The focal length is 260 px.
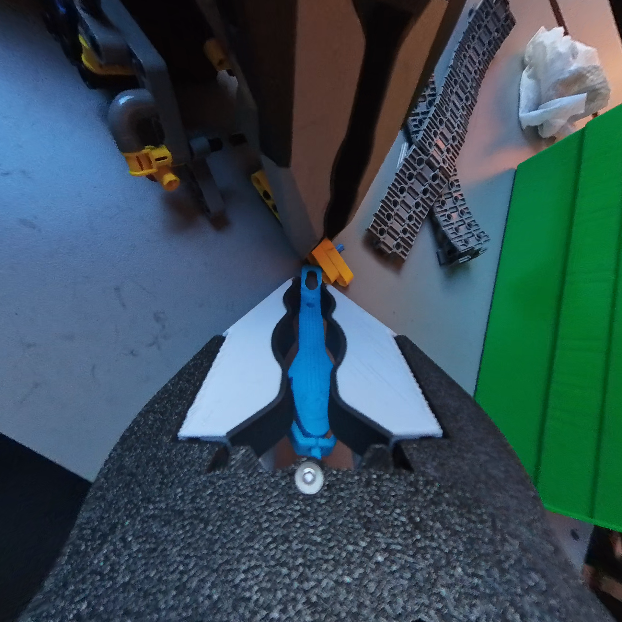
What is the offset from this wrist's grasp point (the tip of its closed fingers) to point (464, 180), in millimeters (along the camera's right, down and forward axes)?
(131, -97, 69)

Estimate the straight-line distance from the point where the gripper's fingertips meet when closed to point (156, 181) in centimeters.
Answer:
9.0

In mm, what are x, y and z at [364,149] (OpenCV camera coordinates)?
(23, -69, 112)

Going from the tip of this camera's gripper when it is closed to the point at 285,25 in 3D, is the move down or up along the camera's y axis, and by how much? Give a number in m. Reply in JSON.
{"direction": "up", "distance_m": 0.051}

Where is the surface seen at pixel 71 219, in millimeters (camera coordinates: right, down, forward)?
(-101, -39, 110)

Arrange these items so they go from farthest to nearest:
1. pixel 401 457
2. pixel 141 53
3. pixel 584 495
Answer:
pixel 584 495
pixel 141 53
pixel 401 457

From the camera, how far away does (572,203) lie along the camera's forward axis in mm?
197

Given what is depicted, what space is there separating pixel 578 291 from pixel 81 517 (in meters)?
0.262

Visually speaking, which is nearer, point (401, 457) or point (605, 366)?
point (401, 457)

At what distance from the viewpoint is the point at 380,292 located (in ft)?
0.593

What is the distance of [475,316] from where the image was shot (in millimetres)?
224

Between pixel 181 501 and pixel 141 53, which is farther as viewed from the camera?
pixel 141 53

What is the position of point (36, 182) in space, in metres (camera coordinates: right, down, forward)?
(-0.111, -0.052, 0.105)

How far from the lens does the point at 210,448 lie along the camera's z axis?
60 mm

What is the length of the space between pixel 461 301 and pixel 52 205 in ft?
0.848

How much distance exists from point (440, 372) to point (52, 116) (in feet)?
0.591

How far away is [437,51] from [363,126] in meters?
0.037

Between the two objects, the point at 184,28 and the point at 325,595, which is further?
the point at 184,28

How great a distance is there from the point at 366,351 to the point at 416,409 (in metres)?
0.025

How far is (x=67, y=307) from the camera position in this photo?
109mm

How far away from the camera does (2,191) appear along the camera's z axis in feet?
0.332

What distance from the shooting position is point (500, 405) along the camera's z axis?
19.6 cm

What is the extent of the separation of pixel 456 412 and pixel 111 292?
13.9 cm

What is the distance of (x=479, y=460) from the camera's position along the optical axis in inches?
2.31

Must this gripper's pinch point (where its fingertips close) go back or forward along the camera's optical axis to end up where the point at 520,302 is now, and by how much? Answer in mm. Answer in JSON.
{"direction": "forward", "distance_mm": 56}

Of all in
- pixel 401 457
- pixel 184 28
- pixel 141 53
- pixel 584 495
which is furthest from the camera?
pixel 584 495

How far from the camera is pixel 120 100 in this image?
0.084m
